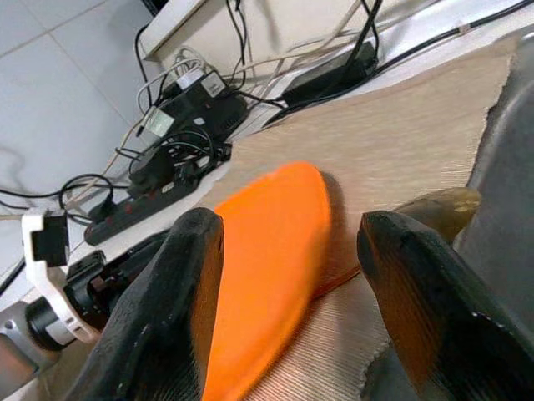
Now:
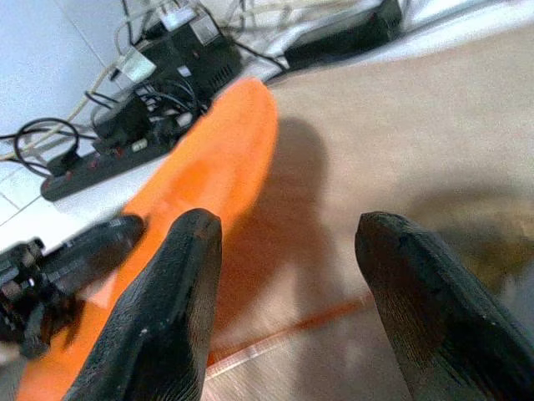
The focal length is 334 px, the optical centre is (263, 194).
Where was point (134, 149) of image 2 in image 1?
[163, 191]
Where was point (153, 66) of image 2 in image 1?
[172, 120]
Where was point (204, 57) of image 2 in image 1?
[215, 107]
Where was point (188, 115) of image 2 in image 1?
[207, 157]
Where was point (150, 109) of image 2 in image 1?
[172, 156]
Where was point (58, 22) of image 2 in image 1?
[89, 93]
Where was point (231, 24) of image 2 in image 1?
[235, 77]
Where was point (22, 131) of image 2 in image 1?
[65, 188]
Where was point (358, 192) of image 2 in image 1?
[349, 198]
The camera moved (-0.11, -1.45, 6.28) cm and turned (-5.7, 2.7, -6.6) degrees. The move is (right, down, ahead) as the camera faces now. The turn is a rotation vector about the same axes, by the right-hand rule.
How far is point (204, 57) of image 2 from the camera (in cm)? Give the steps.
In image 1: (215, 107)
Lens distortion: small
Without the rotation = (215, 107) rotated by (5.7, -2.7, 6.6) degrees = (210, 64)
Parallax in y = 64 − 57 = 7 px, too small to triangulate
Estimated depth ≈ 55.9 cm
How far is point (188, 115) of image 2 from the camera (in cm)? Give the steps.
In image 1: (207, 157)
Lens distortion: small
Without the rotation = (207, 157) rotated by (5.7, -2.7, 6.6) degrees = (196, 115)
Parallax in x = 196 − 188 = 8 px, too small to triangulate
Estimated depth ≈ 52.0 cm
